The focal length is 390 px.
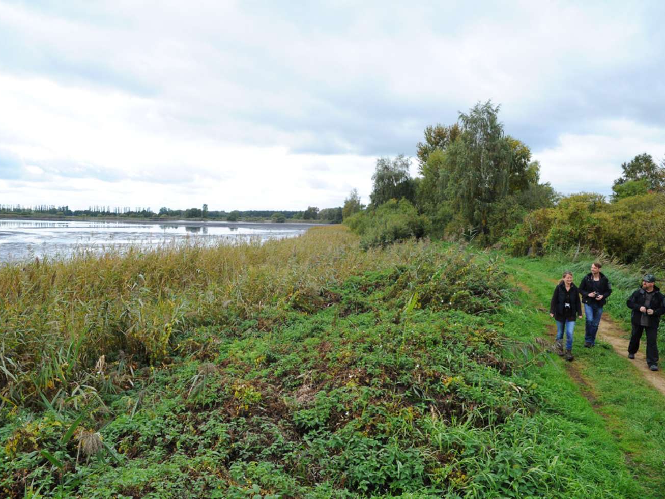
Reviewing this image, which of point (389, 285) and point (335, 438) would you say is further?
point (389, 285)

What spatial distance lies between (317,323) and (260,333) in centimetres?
109

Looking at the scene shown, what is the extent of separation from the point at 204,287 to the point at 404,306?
16.2ft

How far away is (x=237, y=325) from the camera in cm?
712

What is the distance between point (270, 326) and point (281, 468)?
366 cm

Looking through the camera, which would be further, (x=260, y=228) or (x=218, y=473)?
(x=260, y=228)

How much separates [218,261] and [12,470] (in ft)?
26.9

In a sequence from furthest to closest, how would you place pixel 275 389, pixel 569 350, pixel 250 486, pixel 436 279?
pixel 436 279
pixel 569 350
pixel 275 389
pixel 250 486

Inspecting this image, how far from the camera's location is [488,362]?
18.3 ft

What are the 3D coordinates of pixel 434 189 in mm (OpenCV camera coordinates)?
(8172, -4816, 31743)

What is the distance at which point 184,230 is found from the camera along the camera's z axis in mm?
42128

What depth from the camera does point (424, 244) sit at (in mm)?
13616

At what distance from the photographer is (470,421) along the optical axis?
427 cm

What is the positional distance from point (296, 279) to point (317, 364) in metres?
4.04

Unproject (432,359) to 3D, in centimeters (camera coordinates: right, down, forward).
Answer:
(138, 153, 544)

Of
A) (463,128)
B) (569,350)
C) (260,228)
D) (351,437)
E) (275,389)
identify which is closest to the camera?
(351,437)

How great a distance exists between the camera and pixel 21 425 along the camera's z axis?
3736 mm

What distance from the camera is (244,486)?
124 inches

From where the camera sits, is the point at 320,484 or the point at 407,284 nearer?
the point at 320,484

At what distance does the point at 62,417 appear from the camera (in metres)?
3.94

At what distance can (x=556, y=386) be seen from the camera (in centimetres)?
536

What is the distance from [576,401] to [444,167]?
22679mm

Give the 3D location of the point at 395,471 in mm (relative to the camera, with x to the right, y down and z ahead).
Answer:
(549, 1960, 3465)
